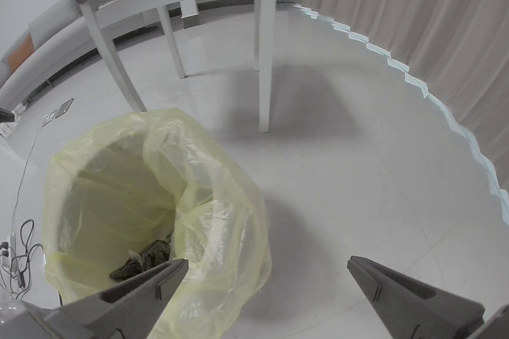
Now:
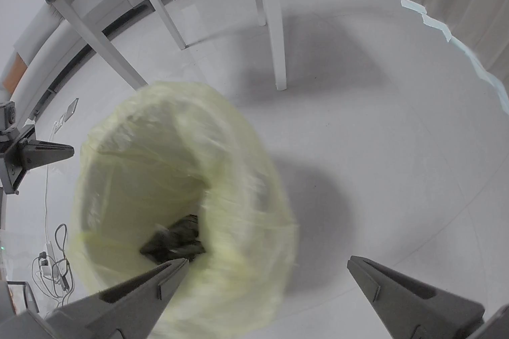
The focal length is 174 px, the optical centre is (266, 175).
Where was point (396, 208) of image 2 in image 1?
[359, 249]
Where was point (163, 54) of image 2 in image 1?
[163, 78]
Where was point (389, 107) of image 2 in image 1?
[359, 156]
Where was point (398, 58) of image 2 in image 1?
[373, 113]
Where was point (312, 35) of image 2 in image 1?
[299, 85]
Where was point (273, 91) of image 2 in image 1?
[255, 132]
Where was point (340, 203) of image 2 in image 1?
[306, 241]
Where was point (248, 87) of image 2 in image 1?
[234, 125]
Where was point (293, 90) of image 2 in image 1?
[274, 134]
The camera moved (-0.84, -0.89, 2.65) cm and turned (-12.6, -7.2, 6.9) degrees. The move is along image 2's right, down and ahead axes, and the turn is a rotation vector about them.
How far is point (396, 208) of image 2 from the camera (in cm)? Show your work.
Same point in image 1: (359, 249)
Lens distortion: too large to triangulate
Depth ≈ 31.8 cm
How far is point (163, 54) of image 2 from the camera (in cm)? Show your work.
Same point in image 1: (163, 78)
Lens distortion: too large to triangulate
Depth ≈ 59.5 cm
